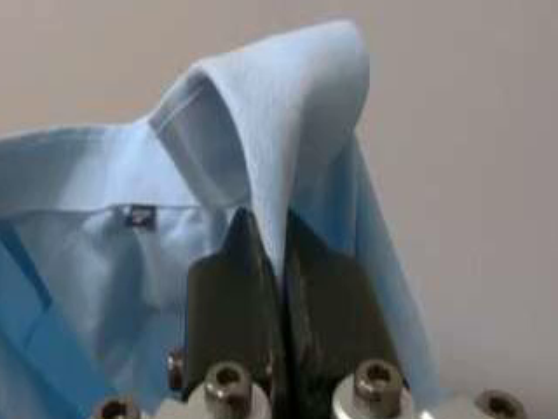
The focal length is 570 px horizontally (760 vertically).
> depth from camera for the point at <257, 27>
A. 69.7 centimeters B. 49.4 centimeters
A. 69.7 centimeters
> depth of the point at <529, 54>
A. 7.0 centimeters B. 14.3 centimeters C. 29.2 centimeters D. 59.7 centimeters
D. 59.7 centimeters
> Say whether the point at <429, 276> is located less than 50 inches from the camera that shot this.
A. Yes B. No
A. Yes
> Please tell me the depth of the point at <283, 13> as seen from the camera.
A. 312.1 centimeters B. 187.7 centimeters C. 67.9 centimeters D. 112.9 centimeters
C. 67.9 centimeters
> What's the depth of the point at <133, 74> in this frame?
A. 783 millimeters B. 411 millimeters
A. 783 millimeters
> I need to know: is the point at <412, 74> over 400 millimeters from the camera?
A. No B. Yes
B. Yes
